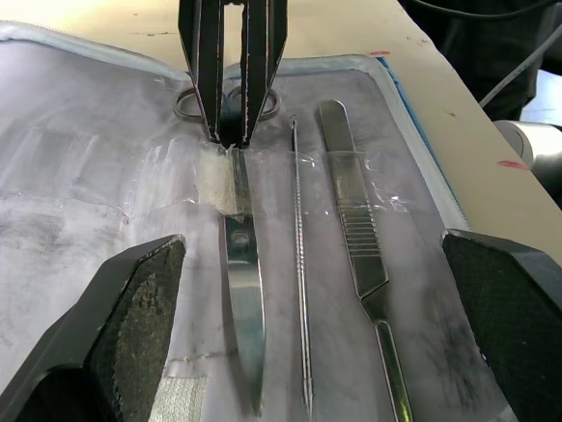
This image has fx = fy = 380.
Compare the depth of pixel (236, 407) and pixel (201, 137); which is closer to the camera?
Pixel (236, 407).
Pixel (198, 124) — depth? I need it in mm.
Roughly 149 mm.
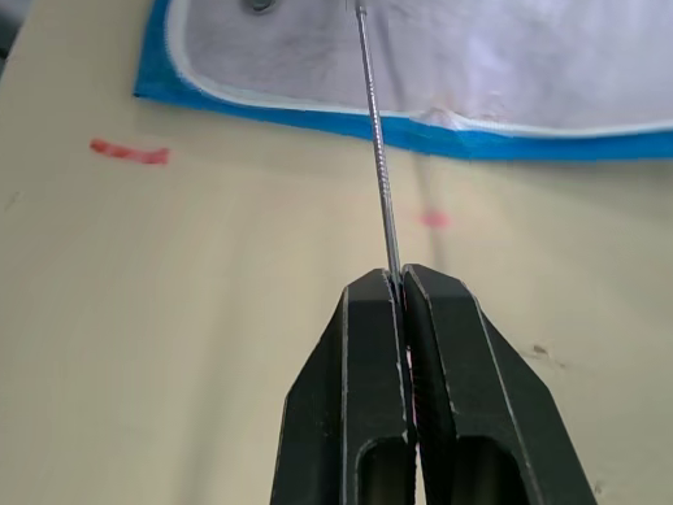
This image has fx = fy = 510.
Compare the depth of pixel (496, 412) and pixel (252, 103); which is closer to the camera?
Pixel (496, 412).
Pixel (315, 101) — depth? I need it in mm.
Roughly 155 mm.
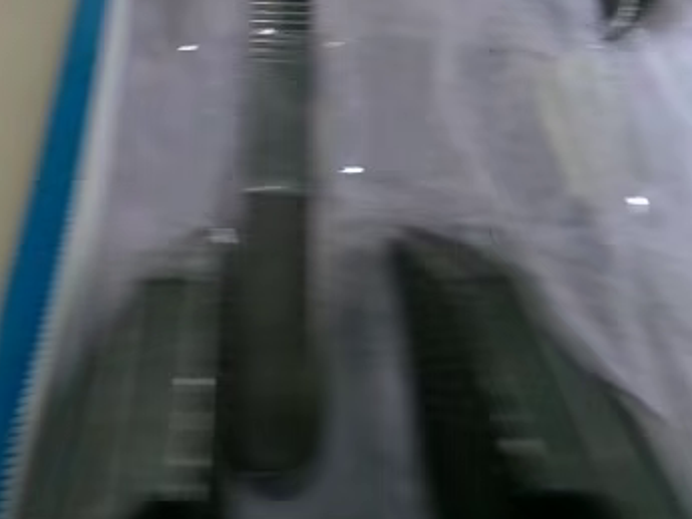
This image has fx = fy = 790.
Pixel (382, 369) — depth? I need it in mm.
Roughly 95 mm.
